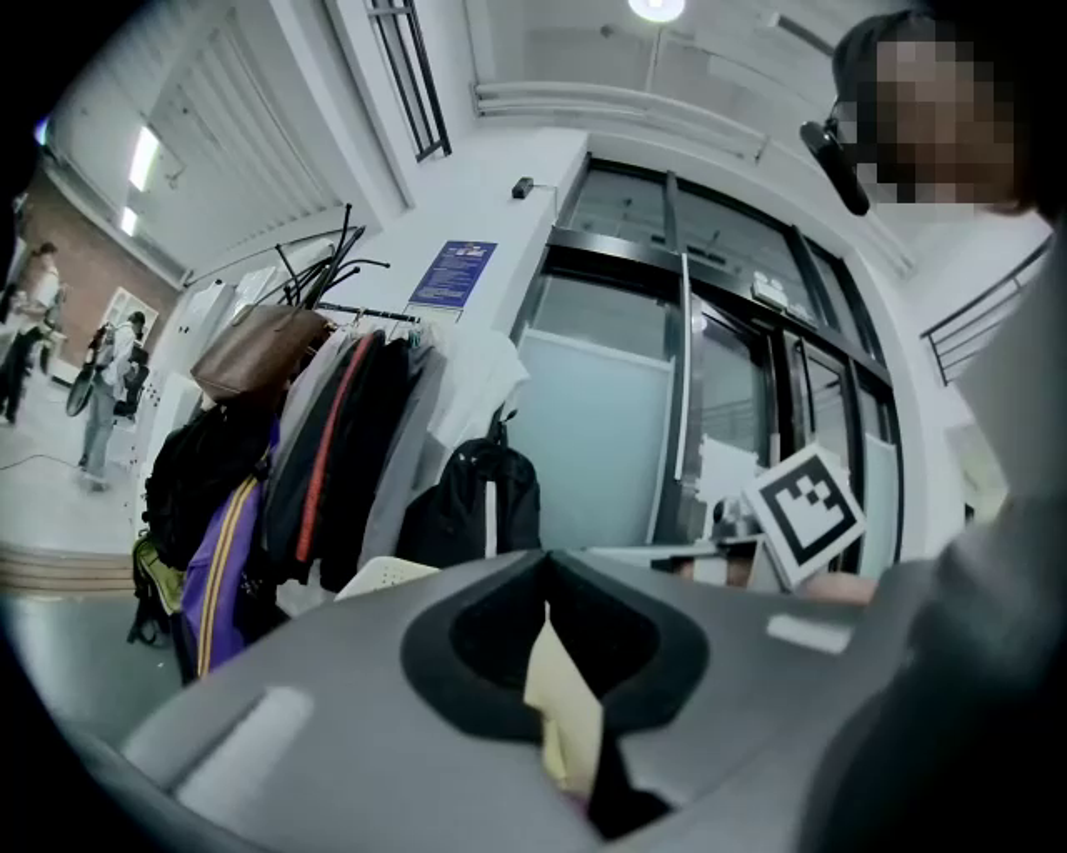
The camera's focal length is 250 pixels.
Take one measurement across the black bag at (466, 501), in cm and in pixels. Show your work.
Real size ≈ 33.0 cm
Edges: (406, 514), (536, 487)
Apparent size = √((536 - 406)² + (514 - 487)²) = 133 px
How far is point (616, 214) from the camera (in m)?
2.11
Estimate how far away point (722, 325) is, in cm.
136.7
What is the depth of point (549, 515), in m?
1.13
